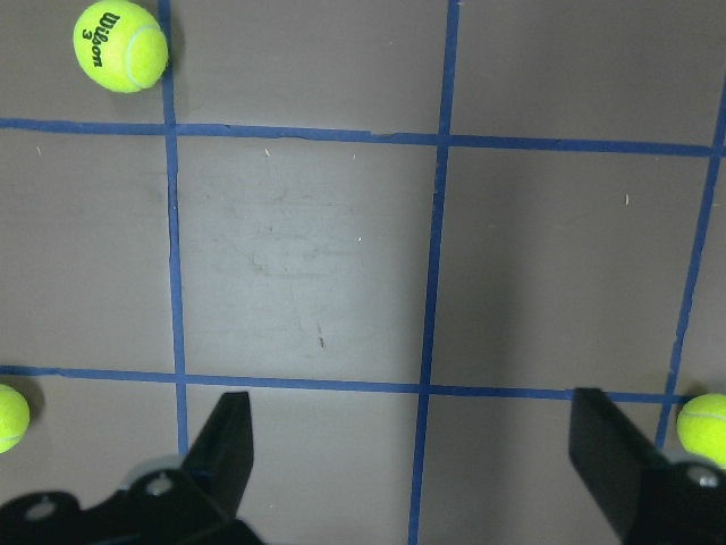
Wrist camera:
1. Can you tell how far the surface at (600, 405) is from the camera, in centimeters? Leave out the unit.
13
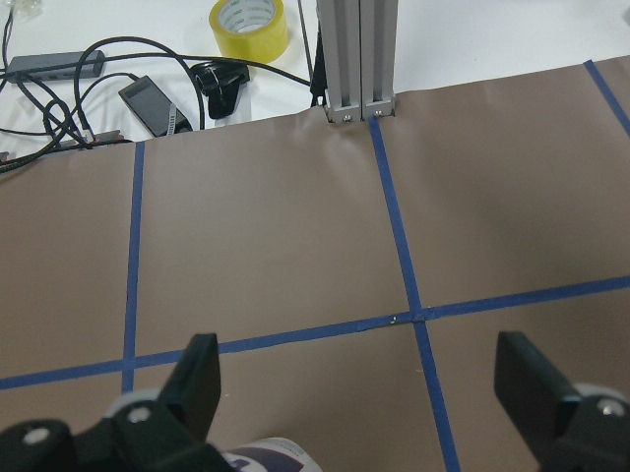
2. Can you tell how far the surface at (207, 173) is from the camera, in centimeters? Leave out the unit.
47
